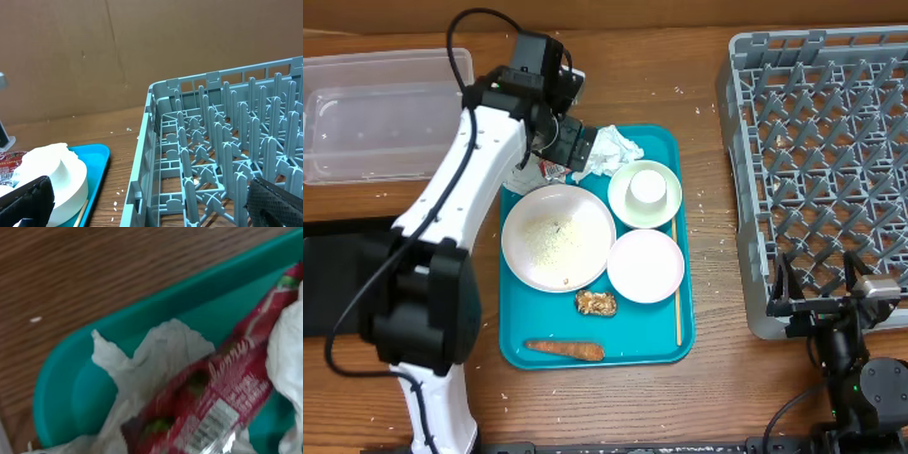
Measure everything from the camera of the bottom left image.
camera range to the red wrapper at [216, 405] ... 14.4cm.
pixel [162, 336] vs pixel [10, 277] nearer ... Pixel [162, 336].
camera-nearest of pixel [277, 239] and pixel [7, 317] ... Pixel [277, 239].
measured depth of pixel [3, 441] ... 22.6cm.
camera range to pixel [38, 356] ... 22.2cm.
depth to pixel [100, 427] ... 20.7cm.
